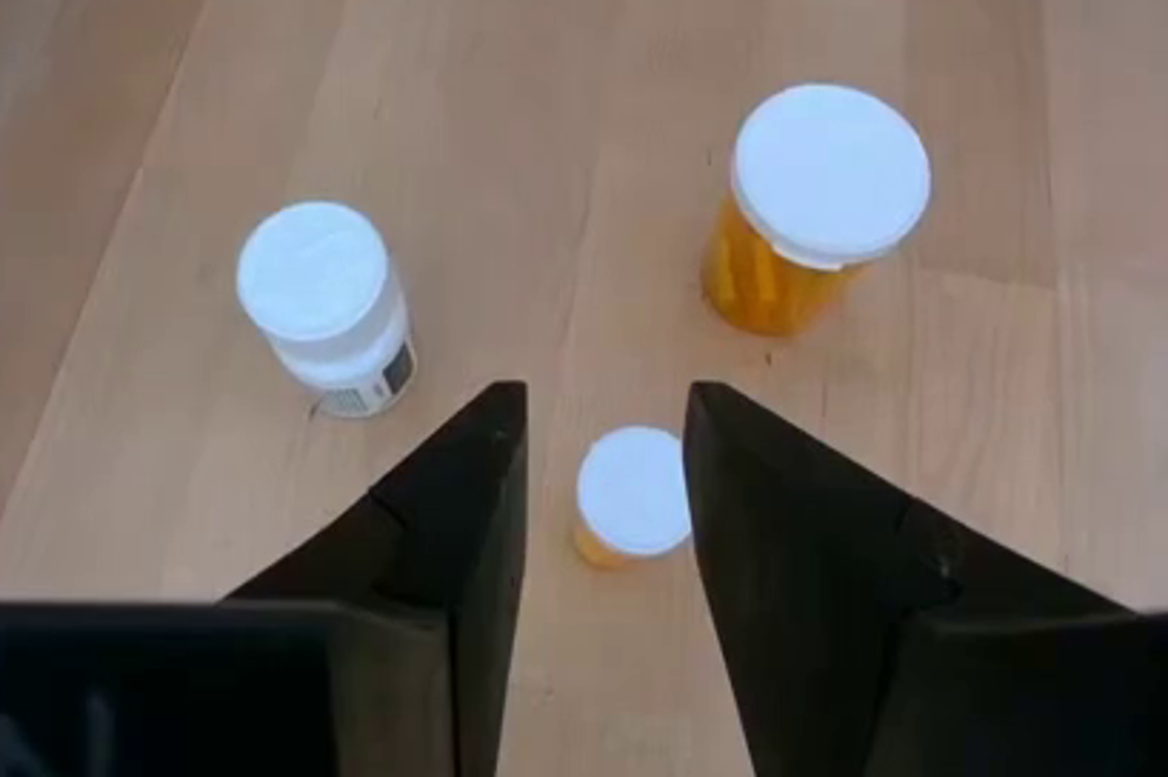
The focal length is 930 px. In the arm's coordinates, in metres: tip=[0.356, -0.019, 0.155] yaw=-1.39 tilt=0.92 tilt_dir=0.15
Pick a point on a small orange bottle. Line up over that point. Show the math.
Small orange bottle: pixel (635, 501)
Going straight down, the gripper lands at: (535, 671)
Gap right in the picture ≈ 0.017 m
Gap up in the picture ≈ 0.023 m
Picture right, in the arm's axes = (cos(yaw), sin(yaw)) = (cos(-1.39), sin(-1.39)) = (0.180, -0.984)
Picture up, in the arm's axes = (-sin(yaw), cos(yaw)) = (0.984, 0.180)
Move = gap right × picture right + gap up × picture up = 0.017 × (0.180, -0.984) + 0.023 × (0.984, 0.180) = (0.026, -0.013) m
Target = tip + move = (0.356, -0.019) + (0.026, -0.013) = (0.382, -0.032) m
Length of the move = √(0.026² + (-0.013)²) = 0.029 m
Lined up already (within 0.02 m)? 0.029 ≥ 0.02, so no
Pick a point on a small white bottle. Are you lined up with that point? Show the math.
Small white bottle: pixel (318, 307)
Going straight down, the gripper lands at: (535, 671)
Gap right in the picture ≈ -0.051 m
Gap up in the picture ≈ 0.061 m
Picture right, in the arm's axes = (cos(yaw), sin(yaw)) = (cos(-1.39), sin(-1.39)) = (0.180, -0.984)
Picture up, in the arm's axes = (-sin(yaw), cos(yaw)) = (0.984, 0.180)
Move = gap right × picture right + gap up × picture up = -0.051 × (0.180, -0.984) + 0.061 × (0.984, 0.180) = (0.051, 0.061) m
Target = tip + move = (0.356, -0.019) + (0.051, 0.061) = (0.407, 0.042) m
Length of the move = √(0.051² + 0.061²) = 0.080 m
Lined up (within 0.02 m)? 0.080 ≥ 0.02, so no
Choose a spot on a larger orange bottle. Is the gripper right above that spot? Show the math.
Larger orange bottle: pixel (818, 209)
Going straight down, the gripper lands at: (535, 671)
Gap right in the picture ≈ 0.061 m
Gap up in the picture ≈ 0.085 m
Picture right, in the arm's axes = (cos(yaw), sin(yaw)) = (cos(-1.39), sin(-1.39)) = (0.180, -0.984)
Picture up, in the arm's axes = (-sin(yaw), cos(yaw)) = (0.984, 0.180)
Move = gap right × picture right + gap up × picture up = 0.061 × (0.180, -0.984) + 0.085 × (0.984, 0.180) = (0.095, -0.045) m
Target = tip + move = (0.356, -0.019) + (0.095, -0.045) = (0.451, -0.064) m
Length of the move = √(0.095² + (-0.045)²) = 0.105 m
Lined up (within 0.02 m)? 0.105 ≥ 0.02, so no
